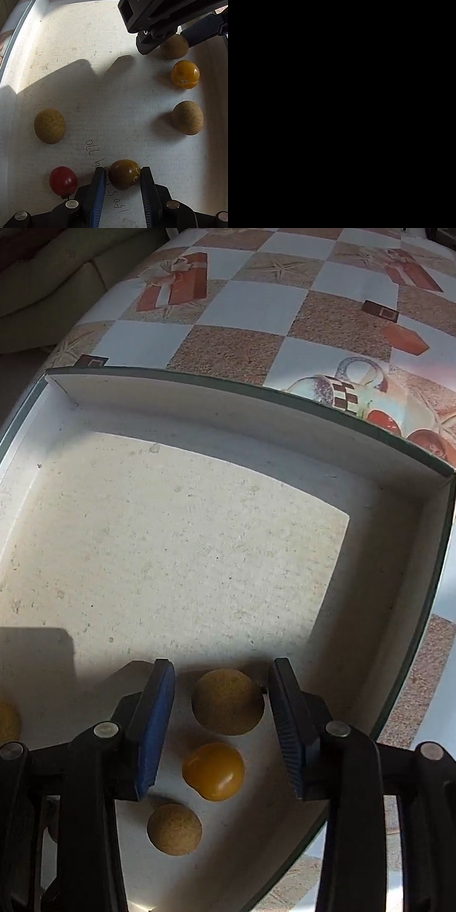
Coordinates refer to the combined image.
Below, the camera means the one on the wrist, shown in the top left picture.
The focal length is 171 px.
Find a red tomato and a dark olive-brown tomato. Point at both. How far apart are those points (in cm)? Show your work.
Red tomato: at (63, 180), depth: about 11.2 cm
Dark olive-brown tomato: at (124, 174), depth: about 11.4 cm
Offset across the image: about 4.4 cm
Depth offset = 11.4 - 11.2 = 0.2 cm
Total distance = sqrt(offset across the image^2 + depth offset^2) = sqrt(4.4^2 + 0.2^2) = 4.4 cm
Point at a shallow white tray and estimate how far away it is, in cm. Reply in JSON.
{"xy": [55, 31], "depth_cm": 16.5}
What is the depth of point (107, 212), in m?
0.12
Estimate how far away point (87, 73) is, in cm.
14.9
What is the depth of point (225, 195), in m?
0.13
